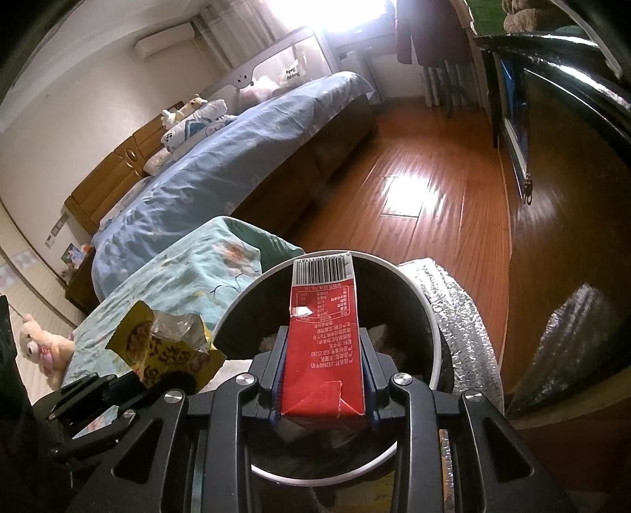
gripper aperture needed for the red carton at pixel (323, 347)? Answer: 0.030 m
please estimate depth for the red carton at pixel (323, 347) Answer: 0.096 m
